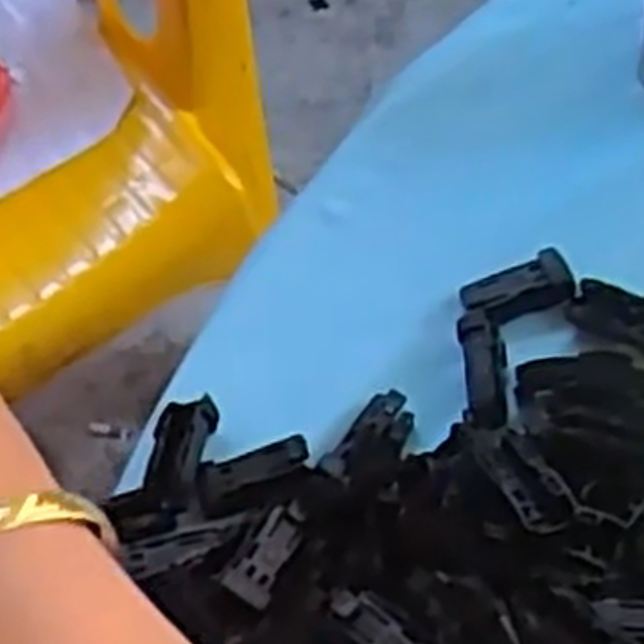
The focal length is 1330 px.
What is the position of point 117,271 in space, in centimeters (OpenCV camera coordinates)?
(-16.9, -4.0, 113.1)

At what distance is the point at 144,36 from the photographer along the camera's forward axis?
1.172 m

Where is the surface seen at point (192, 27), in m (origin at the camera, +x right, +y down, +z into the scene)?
(-0.102, -0.235, 1.103)

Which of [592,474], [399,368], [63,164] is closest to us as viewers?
[592,474]

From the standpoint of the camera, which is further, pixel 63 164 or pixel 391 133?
pixel 63 164

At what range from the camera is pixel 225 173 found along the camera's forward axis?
1116mm

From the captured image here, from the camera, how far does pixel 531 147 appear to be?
23.64 inches

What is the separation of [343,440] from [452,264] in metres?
0.101

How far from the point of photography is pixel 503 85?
0.613 meters

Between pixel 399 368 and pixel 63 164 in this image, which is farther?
pixel 63 164

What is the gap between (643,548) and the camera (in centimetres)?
43.8

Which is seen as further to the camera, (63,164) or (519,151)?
(63,164)

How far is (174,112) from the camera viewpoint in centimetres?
116.8

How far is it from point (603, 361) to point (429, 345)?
0.075 m

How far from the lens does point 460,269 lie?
570 mm

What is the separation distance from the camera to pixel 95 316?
1134 millimetres

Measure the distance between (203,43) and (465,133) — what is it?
1.795ft

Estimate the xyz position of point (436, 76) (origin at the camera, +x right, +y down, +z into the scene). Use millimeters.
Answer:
(53, -112, 618)

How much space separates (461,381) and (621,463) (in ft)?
0.332

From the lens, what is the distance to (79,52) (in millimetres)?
1212

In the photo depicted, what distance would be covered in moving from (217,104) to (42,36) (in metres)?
0.193

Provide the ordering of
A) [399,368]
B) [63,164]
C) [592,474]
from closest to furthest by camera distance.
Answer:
[592,474], [399,368], [63,164]

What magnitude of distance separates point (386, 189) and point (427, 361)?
90 mm
